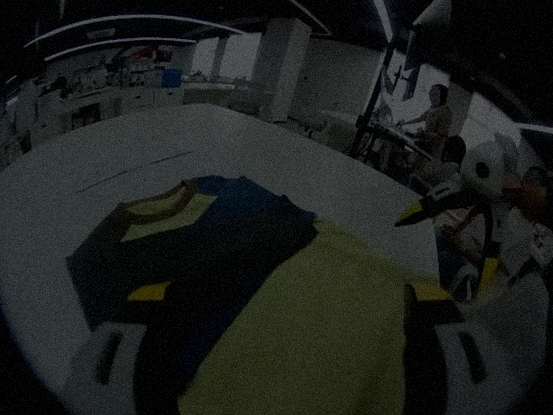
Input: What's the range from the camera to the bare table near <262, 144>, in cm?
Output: About 54.4 centimetres from the camera.
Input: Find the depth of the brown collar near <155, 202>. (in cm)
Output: About 24.9 centimetres.
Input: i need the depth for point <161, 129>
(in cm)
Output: About 51.2 centimetres.
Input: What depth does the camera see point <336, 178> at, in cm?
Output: Roughly 46.0 centimetres from the viewpoint.
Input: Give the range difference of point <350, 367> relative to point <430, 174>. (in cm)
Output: Roughly -110.1 centimetres.
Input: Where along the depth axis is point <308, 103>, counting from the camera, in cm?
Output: I'd say 426.3 centimetres.
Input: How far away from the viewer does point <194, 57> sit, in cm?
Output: It's roughly 408.2 centimetres from the lens.
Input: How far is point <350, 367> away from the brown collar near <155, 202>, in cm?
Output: About 31.6 centimetres, straight-line.
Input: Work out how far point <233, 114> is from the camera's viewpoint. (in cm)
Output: Around 80.0 centimetres.
